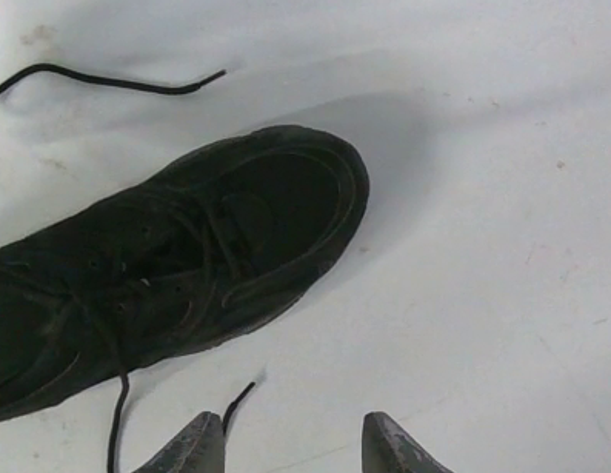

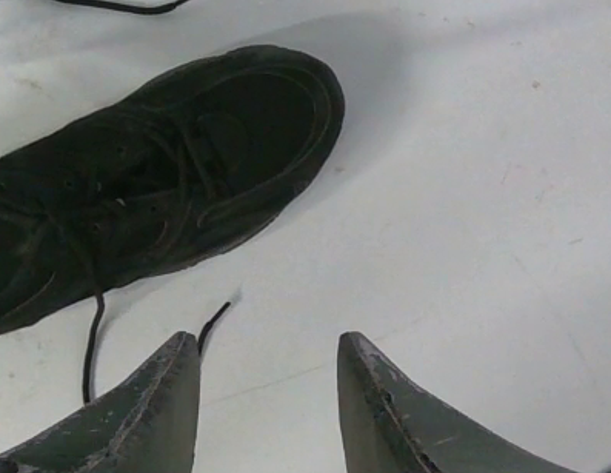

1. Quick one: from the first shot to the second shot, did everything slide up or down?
Up
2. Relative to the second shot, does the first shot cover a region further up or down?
Up
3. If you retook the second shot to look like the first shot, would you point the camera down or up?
Up
